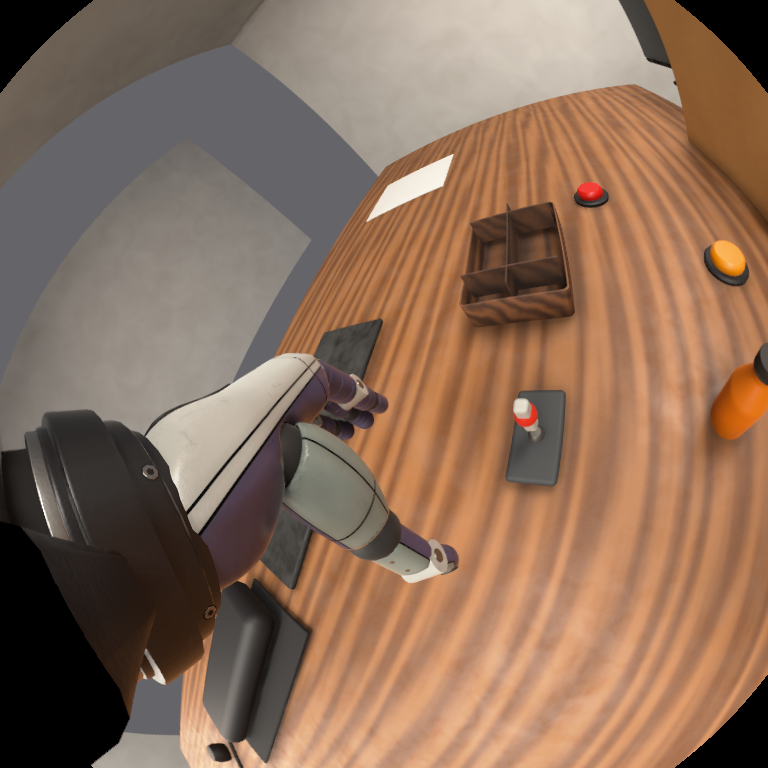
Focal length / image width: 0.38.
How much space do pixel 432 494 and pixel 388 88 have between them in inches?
135.44

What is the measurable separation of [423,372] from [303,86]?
11.946 ft

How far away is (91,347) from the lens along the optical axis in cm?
213.3

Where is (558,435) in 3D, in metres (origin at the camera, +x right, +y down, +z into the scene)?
(0.185, 0.055, 0.267)

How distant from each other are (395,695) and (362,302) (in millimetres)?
765

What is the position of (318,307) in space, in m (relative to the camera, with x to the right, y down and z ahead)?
(-0.199, -0.233, 0.847)

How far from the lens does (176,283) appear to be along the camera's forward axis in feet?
9.681

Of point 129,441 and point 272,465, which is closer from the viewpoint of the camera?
point 129,441

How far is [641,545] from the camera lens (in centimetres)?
16.8

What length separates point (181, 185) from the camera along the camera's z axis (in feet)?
9.073

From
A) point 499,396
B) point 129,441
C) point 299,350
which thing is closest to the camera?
point 129,441

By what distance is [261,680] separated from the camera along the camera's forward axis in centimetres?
31.2

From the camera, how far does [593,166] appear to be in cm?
39.9

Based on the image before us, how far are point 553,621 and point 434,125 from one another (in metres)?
3.540

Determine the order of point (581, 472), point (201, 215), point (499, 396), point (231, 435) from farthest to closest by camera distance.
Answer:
1. point (201, 215)
2. point (499, 396)
3. point (581, 472)
4. point (231, 435)

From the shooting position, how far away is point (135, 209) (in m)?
2.332

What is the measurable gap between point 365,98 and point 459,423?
3445 millimetres

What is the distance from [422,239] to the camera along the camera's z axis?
2.167ft

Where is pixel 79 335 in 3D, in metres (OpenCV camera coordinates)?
(-3.541, -0.564, 1.998)

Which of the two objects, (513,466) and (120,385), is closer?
(513,466)

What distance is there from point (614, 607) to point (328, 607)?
0.385 m

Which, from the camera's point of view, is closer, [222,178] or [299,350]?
[299,350]

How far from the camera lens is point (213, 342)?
3.393 m
